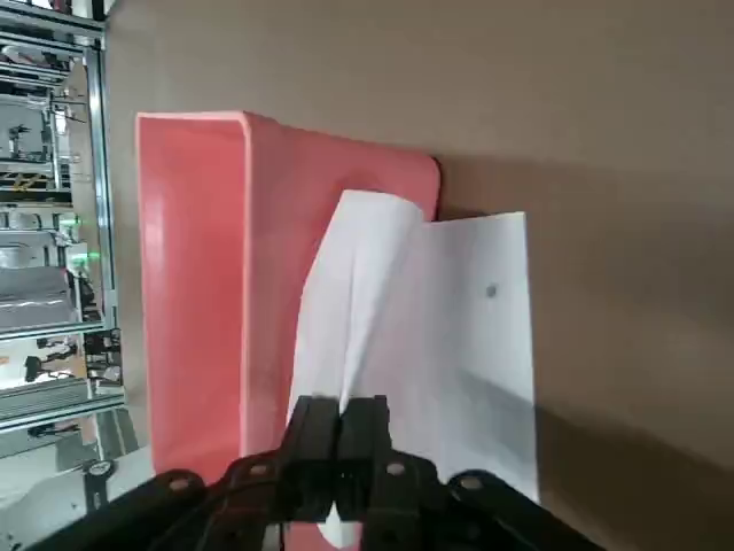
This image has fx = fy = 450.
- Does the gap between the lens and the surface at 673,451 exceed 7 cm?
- Yes.
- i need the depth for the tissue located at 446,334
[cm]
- 22.6 cm.
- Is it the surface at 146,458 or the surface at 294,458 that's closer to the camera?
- The surface at 294,458.
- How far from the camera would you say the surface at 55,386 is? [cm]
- 482.4 cm.
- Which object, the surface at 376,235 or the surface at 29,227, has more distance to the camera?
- The surface at 29,227.
